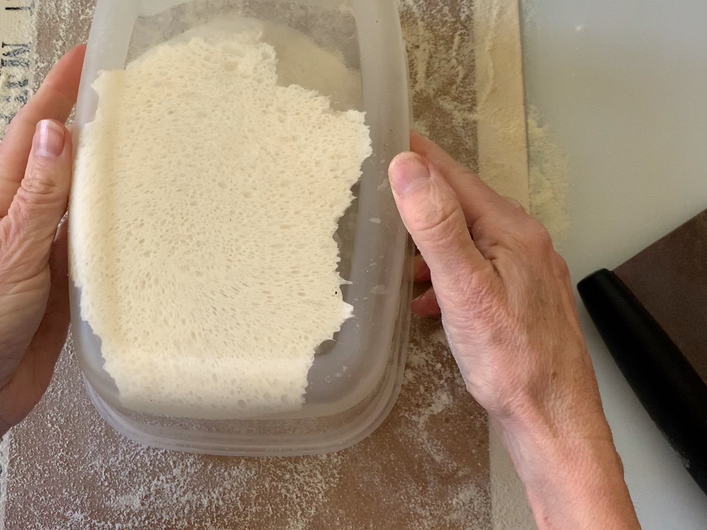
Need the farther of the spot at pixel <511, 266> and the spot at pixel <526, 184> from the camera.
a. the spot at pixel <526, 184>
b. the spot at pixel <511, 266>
a
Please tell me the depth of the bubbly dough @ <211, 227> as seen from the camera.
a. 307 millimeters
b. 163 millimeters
a
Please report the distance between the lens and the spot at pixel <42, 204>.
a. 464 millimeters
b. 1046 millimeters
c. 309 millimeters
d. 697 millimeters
c
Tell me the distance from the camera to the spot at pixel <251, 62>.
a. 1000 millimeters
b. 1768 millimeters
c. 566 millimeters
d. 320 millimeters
d
